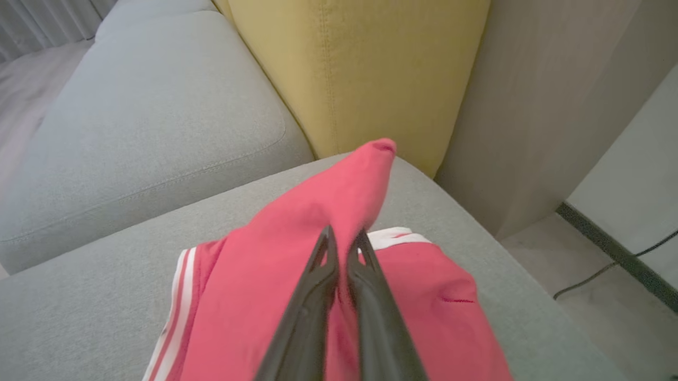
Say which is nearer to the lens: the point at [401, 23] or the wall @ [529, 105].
The point at [401, 23].

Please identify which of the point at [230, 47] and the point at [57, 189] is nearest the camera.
The point at [57, 189].

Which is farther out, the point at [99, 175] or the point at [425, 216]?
The point at [99, 175].

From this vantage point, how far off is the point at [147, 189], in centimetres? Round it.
Around 43cm.

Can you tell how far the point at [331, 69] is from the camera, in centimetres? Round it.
Around 38cm.

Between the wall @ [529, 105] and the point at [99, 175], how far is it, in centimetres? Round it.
Around 74cm.

